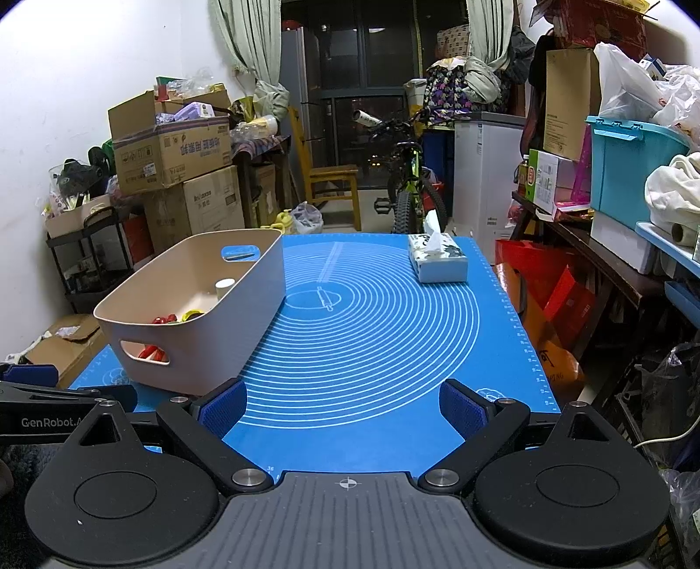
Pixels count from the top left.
Find the real distance, not the image one, between the point at column 589, row 428 and the point at column 498, row 169. In centimeters, please. Reply in plain English.

Just about 165.8 centimeters.

Need to know the nearer one: the point at column 250, row 235 or the point at column 159, row 400. Reply in plain English.

The point at column 159, row 400 is closer to the camera.

Check whether the distance from the camera to the blue worktop mat located at column 372, row 333 is below 64 centimeters.

Yep

